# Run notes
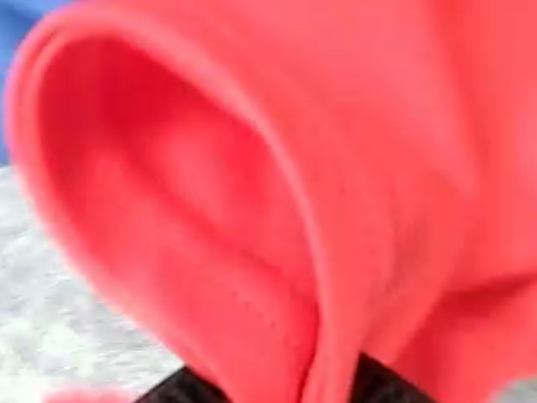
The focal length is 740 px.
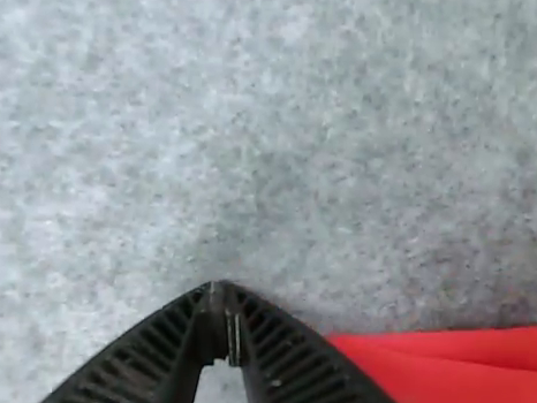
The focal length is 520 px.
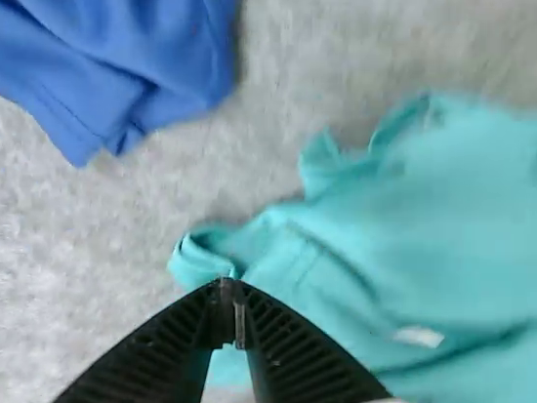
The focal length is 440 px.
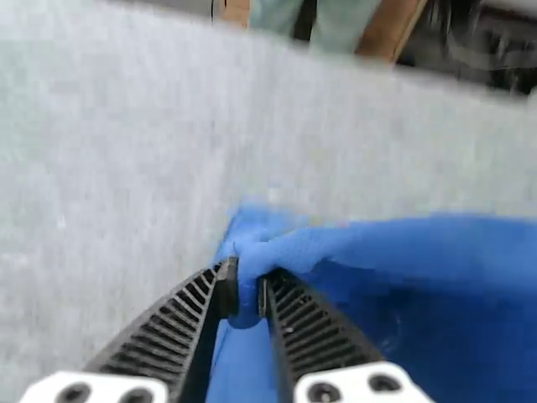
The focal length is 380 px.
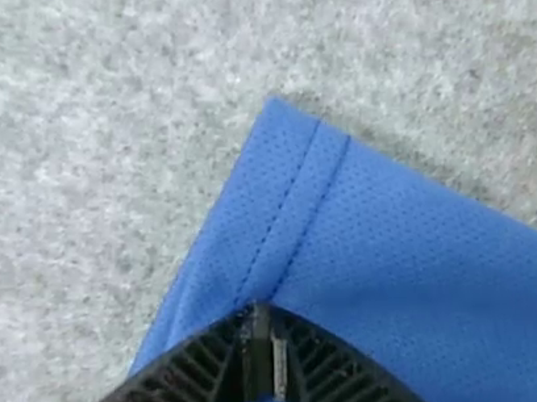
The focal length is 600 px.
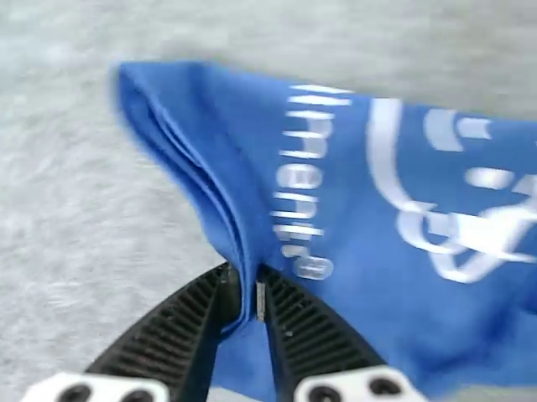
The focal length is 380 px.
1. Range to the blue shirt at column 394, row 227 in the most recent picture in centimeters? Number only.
15
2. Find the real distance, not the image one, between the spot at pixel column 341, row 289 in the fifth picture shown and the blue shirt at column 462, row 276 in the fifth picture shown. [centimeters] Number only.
2
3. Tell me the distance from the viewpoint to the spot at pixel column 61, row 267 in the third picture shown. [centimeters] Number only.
21
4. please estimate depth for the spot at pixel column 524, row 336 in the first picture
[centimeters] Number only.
18
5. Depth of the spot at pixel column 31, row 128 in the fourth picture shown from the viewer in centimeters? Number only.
27
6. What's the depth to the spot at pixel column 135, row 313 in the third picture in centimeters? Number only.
22
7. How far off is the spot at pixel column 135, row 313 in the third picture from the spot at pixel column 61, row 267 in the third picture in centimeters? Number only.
4
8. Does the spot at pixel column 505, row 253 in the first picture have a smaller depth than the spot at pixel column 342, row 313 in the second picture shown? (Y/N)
N
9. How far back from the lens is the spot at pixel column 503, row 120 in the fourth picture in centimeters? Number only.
29
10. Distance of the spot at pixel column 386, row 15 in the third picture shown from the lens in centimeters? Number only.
16
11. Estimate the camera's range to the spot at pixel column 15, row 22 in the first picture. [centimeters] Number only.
18
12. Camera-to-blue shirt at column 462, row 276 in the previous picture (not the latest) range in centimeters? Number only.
11
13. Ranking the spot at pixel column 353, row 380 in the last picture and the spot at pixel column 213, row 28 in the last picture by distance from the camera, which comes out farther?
spot at pixel column 213, row 28 in the last picture
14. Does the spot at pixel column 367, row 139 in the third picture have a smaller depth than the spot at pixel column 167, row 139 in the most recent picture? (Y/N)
N
